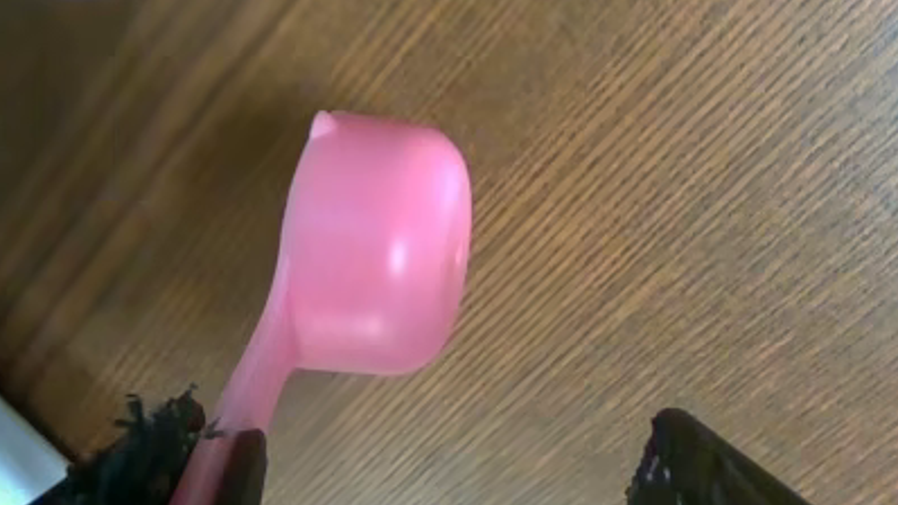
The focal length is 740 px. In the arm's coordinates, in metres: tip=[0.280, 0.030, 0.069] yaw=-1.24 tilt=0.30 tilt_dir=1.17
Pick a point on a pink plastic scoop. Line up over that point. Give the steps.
Pink plastic scoop: pixel (357, 285)
Spot straight below the gripper: (511, 246)
Offset right in the image ≈ -0.022 m
Offset up in the image ≈ 0.007 m, ignoring height (the point only appears below the landing spot because of the viewpoint)
Image right, in the arm's axes = (cos(yaw), sin(yaw)) = (cos(-1.24), sin(-1.24)) = (0.325, -0.946)
Image up, in the arm's axes = (-sin(yaw), cos(yaw)) = (0.946, 0.325)
Move = offset right × image right + offset up × image up = -0.022 × (0.325, -0.946) + 0.007 × (0.946, 0.325) = (-0.001, 0.023) m
Target = tip + move = (0.280, 0.030) + (-0.001, 0.023) = (0.279, 0.053) m
Length of the move = √((-0.001)² + 0.023²) = 0.023 m
Already lined up (within 0.02 m)? 0.023 ≥ 0.02, so no
